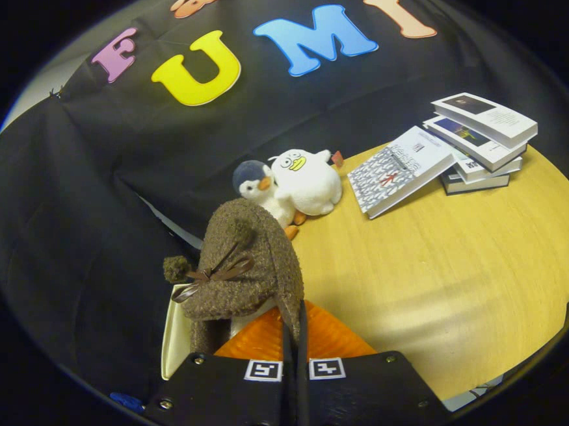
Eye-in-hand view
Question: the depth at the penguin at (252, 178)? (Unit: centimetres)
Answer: around 47.9 cm

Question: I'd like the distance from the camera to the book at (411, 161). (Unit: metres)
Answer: around 0.412 m

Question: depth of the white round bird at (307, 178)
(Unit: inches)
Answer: around 19.7 in

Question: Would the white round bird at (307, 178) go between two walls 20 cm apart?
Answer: yep

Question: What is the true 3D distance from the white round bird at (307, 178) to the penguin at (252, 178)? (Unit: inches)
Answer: around 5.1 in

